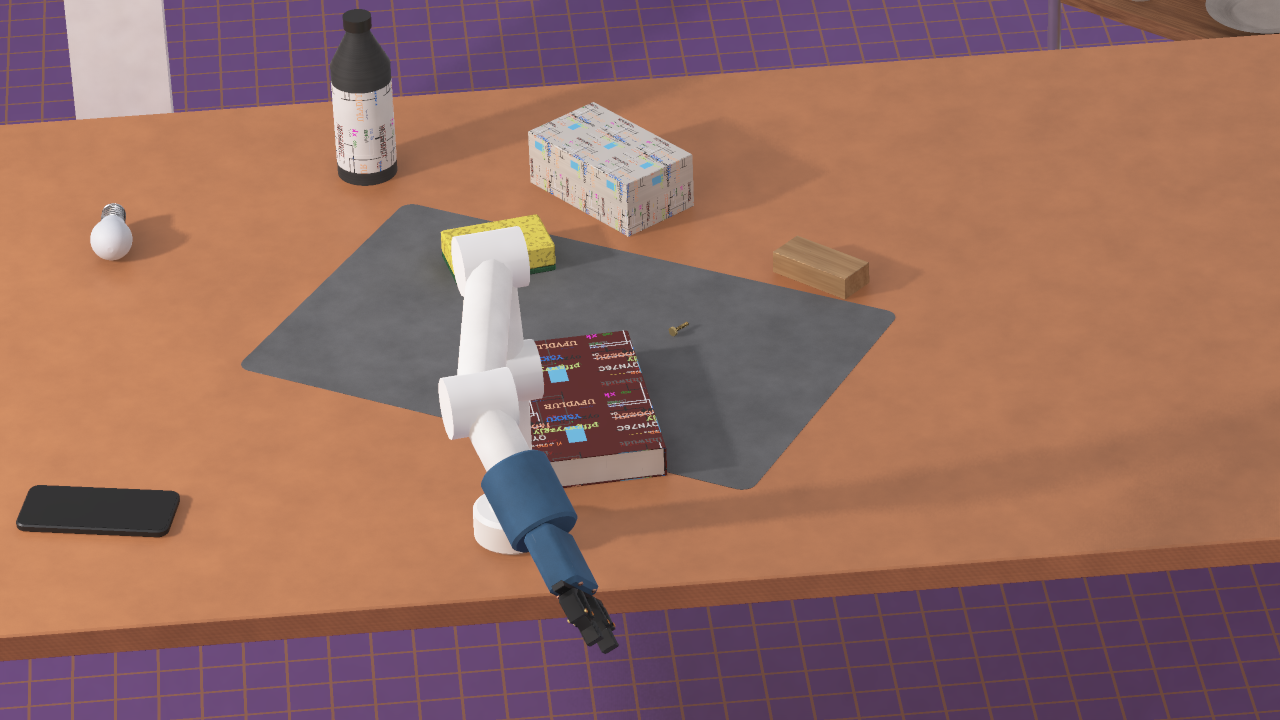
Question: How far away from the viewer does the bottle at (363,105) sit?
a: 5.4 m
b: 8.6 m
Answer: a

Question: How far away from the viewer does the bulb at (111,233) sit?
a: 2.9 m
b: 1.6 m
c: 5.3 m
Answer: c

Question: How far away from the viewer does the spot at pixel (335,175) sit?
a: 3.3 m
b: 5.4 m
Answer: b

Question: How far away from the viewer does the spot at pixel (813,223) sit?
a: 8.1 m
b: 3.5 m
c: 12.3 m
d: 5.3 m
Answer: d

Question: How far away from the viewer does the book at (596,412) sit?
a: 9.2 m
b: 31.3 m
c: 5.0 m
d: 17.0 m
Answer: c

Question: How far away from the viewer does the phone at (98,511) sit?
a: 11.9 m
b: 4.9 m
c: 7.6 m
Answer: b

Question: I want the one farther from the camera, the spot at pixel (482,630) or the spot at pixel (502,310).
a: the spot at pixel (502,310)
b: the spot at pixel (482,630)
Answer: b

